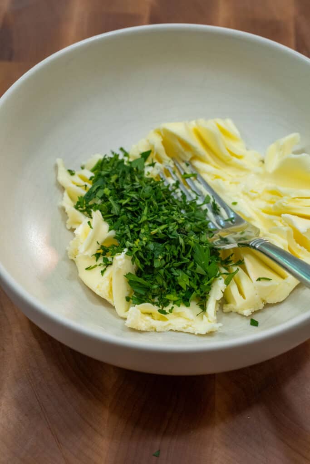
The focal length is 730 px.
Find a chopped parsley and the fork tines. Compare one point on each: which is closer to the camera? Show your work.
Chopped parsley: pixel (154, 234), depth ≈ 32.5 cm
Fork tines: pixel (200, 194), depth ≈ 36.0 cm
Compare the depths: 32.5 < 36.0
Closer: chopped parsley
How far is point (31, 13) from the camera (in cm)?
47.4
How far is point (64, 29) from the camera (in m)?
0.46
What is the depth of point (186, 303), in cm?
31.3
